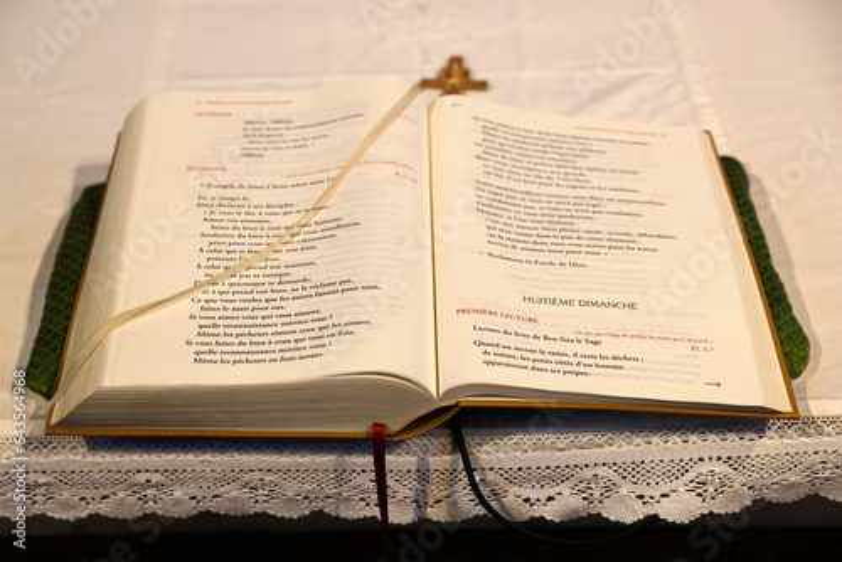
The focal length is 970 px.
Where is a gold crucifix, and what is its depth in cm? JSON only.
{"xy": [453, 79], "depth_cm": 71.7}
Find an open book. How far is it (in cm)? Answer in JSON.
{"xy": [413, 271], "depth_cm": 54.8}
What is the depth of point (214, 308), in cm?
54.0
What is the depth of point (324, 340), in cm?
52.3
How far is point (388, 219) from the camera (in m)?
0.56
